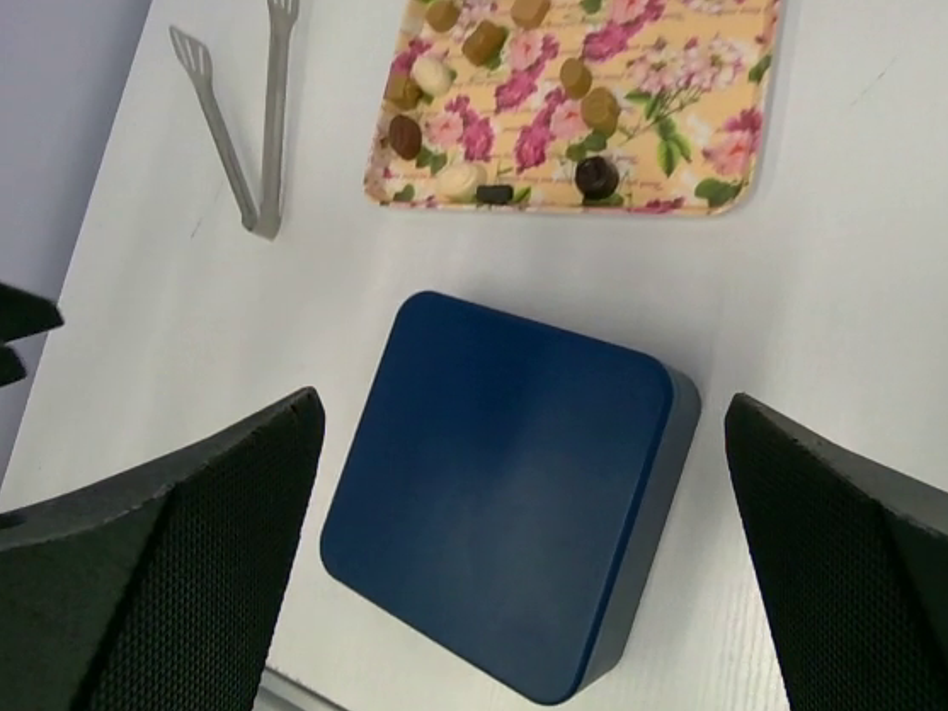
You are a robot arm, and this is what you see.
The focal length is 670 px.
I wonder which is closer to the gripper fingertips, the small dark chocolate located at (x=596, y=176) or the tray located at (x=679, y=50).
The small dark chocolate.
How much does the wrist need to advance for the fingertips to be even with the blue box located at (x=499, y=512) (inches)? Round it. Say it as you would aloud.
Three inches.
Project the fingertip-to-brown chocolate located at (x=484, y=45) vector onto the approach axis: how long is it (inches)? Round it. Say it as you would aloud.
Sixteen inches.
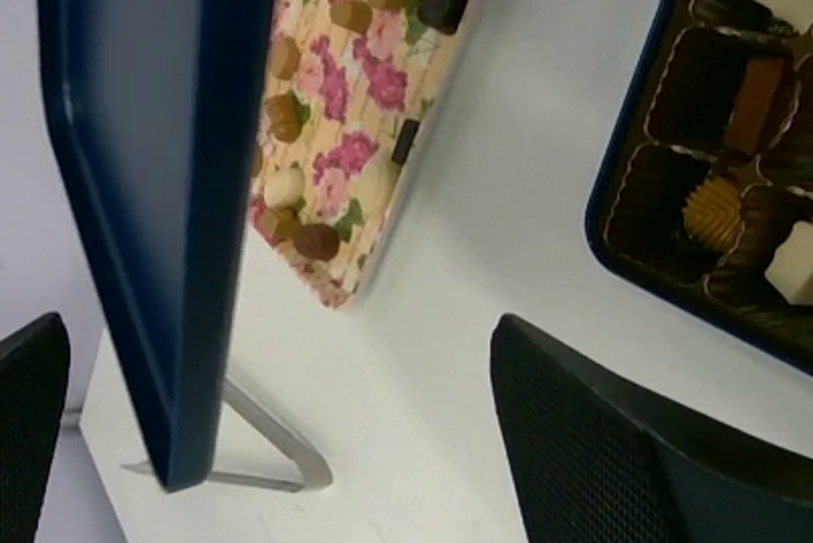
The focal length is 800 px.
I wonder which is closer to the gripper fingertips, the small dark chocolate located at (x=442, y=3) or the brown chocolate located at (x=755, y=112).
The brown chocolate.
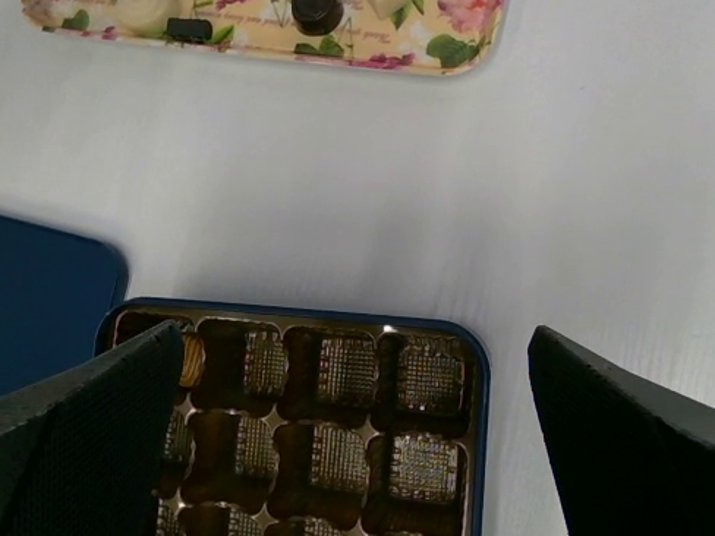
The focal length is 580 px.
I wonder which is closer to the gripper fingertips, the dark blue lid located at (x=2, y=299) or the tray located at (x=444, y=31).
The tray.
